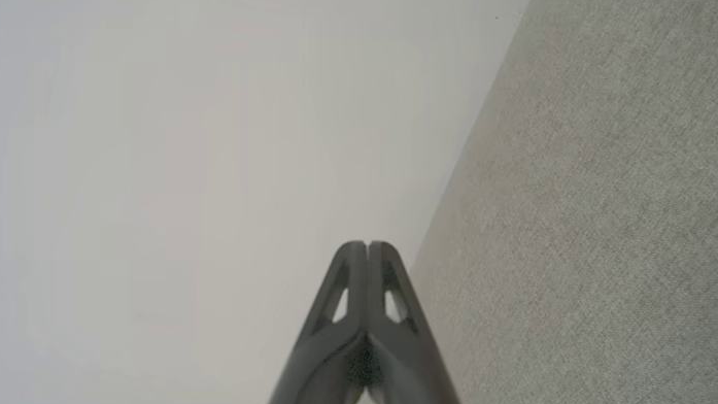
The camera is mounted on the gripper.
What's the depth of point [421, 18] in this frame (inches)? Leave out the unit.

24.2

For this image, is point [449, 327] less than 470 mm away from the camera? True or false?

true

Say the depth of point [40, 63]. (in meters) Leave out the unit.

0.611

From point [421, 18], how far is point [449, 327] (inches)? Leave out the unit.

16.1

